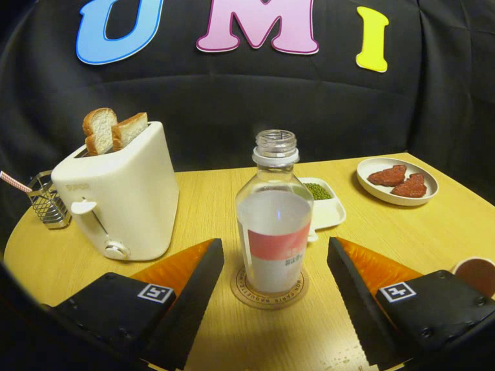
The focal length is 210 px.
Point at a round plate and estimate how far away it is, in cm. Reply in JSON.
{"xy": [373, 165], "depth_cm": 51.4}
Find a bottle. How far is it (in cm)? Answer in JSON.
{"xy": [275, 200], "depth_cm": 13.6}
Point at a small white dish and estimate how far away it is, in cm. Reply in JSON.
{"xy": [327, 212], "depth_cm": 34.2}
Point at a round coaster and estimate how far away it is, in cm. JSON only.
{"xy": [261, 300], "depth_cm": 17.6}
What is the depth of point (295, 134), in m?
0.654
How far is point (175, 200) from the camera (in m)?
0.340
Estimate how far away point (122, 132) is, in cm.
21.3
